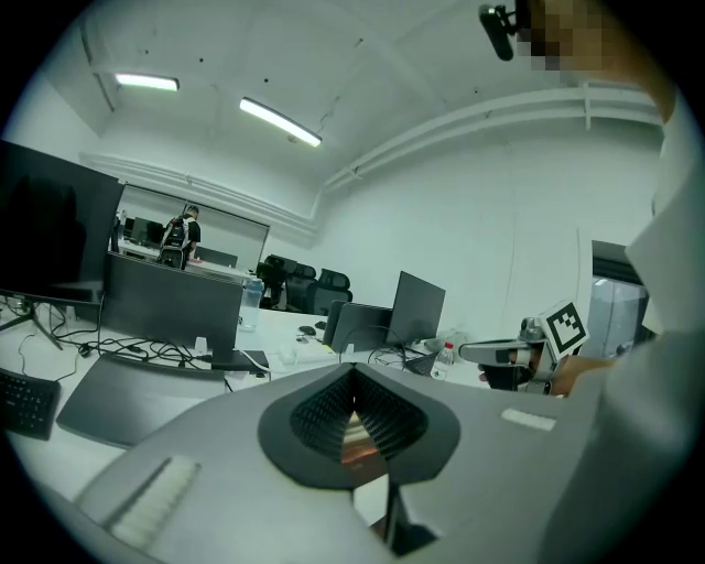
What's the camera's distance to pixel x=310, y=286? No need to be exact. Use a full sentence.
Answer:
Pixel x=310, y=286 is at a depth of 56 in.
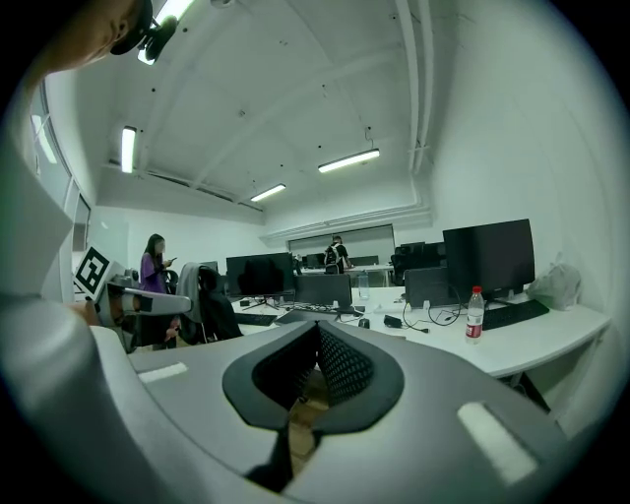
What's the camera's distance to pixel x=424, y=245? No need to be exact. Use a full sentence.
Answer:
Pixel x=424, y=245 is at a depth of 55 in.
